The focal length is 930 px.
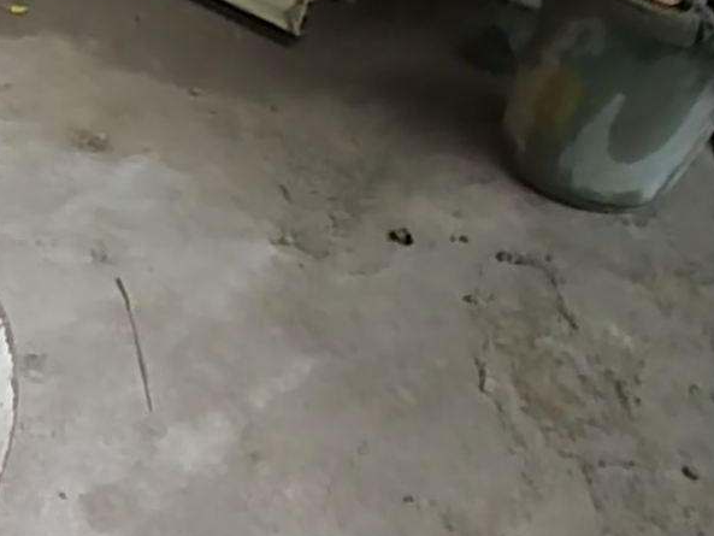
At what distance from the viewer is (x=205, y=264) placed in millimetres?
1208

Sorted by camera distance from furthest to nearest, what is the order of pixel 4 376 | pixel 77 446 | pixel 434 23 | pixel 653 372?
pixel 434 23 > pixel 653 372 > pixel 77 446 > pixel 4 376

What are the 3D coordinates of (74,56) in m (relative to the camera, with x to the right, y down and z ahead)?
(-0.451, -0.338, 1.474)

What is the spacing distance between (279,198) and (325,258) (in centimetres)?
13.2

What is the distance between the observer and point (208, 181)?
131.9cm

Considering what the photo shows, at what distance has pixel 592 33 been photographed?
1265mm

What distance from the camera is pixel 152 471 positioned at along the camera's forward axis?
0.949m

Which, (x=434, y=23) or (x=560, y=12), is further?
(x=434, y=23)

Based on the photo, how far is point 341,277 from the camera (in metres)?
1.220

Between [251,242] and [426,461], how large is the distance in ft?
1.309

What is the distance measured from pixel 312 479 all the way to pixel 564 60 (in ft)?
2.216

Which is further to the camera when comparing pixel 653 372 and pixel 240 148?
pixel 240 148

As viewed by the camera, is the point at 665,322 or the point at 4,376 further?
the point at 665,322

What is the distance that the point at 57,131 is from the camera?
133.4 centimetres

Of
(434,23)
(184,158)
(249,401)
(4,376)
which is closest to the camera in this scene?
(4,376)

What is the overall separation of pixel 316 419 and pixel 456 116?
2.078 feet

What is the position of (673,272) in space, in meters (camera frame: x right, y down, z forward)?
(0.424, 0.012, 1.358)

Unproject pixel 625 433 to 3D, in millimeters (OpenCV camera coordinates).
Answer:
(307, 194, 1124)

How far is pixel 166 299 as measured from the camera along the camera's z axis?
113.1cm

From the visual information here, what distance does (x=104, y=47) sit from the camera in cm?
149.1

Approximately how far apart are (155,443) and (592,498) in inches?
19.13

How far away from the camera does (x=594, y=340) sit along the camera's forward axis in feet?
4.048

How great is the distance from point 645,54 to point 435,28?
0.468 m
